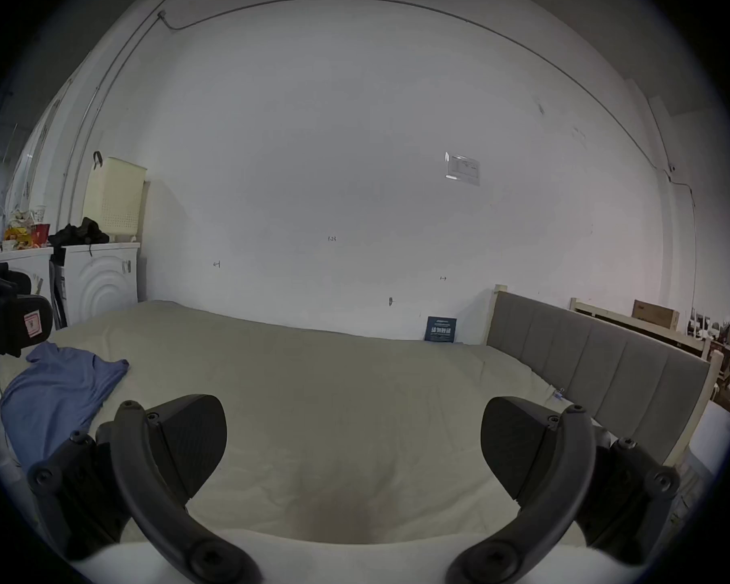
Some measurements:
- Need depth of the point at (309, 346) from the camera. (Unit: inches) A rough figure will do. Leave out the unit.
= 35
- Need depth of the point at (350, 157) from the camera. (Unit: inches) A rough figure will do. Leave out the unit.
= 42
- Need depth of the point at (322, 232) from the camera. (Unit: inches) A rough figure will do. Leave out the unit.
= 44
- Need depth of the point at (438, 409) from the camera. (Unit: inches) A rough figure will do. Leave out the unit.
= 22
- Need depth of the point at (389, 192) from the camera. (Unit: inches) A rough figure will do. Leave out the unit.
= 43
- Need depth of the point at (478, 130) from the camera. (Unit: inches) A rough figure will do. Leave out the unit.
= 42
